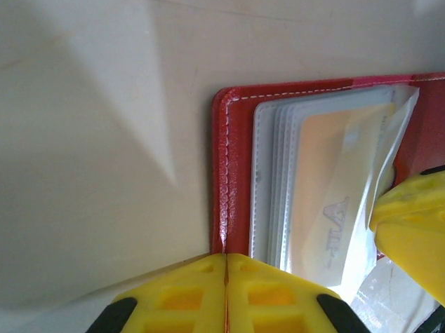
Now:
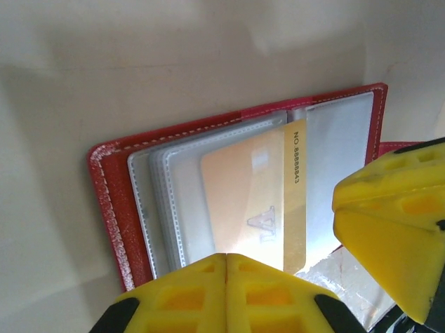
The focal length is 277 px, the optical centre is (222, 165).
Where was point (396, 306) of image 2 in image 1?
[428, 318]
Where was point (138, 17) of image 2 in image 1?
out of view
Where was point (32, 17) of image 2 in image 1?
out of view
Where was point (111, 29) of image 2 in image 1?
out of view
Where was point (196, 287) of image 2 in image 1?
on the gripper
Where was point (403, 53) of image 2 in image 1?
out of view
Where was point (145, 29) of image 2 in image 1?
out of view
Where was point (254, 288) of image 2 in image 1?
on the gripper
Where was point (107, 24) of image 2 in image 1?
out of view
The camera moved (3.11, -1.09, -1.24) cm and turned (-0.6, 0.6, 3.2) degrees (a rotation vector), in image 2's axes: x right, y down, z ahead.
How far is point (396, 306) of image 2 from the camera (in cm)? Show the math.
In image 1: (428, 318)
Lens distortion: small
With the camera's turn undone = (428, 318) rotated by (0.6, -0.6, -3.2) degrees = (430, 302)
Shift in x = 430 − 396 = 34 px
Pixels from centre = 430 − 222 = 208 px
Depth = (focal length × move right − pixels from centre × move ahead) ÷ shift = (277 × 3.11 − 208 × (-1.24)) ÷ 34 = (861.47 − (-257.92)) ÷ 34 = 1119.39 ÷ 34 = 32.9 cm
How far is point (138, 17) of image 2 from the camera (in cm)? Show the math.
In image 1: out of view, so can't triangulate
Estimated depth ≈ 8.1 cm
